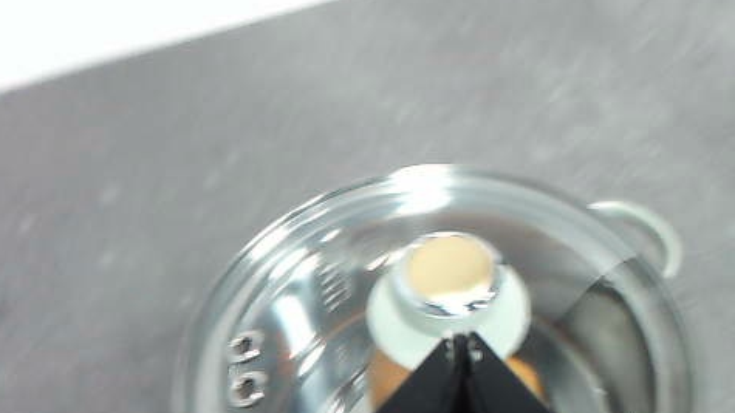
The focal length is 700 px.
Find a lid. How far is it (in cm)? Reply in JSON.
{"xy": [335, 302], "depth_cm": 40.0}
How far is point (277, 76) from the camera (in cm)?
70.8
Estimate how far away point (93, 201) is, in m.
0.592
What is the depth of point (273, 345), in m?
0.364
